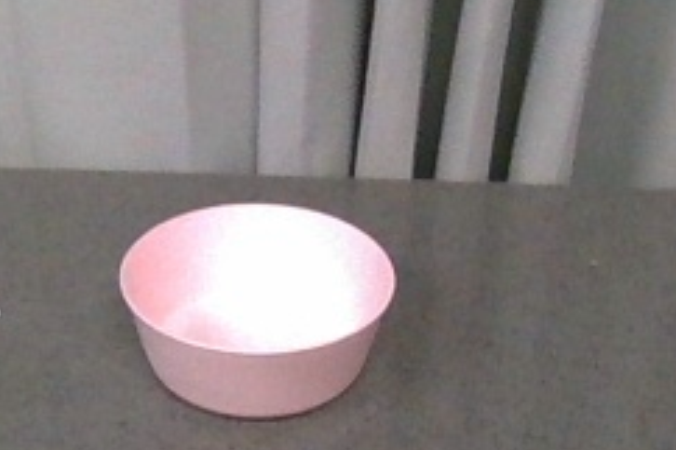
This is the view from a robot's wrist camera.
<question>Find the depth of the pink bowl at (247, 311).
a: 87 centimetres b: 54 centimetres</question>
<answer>b: 54 centimetres</answer>
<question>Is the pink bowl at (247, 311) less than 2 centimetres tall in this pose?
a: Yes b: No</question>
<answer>b: No</answer>
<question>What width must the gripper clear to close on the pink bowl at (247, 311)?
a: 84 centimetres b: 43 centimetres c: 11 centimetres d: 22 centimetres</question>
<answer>c: 11 centimetres</answer>
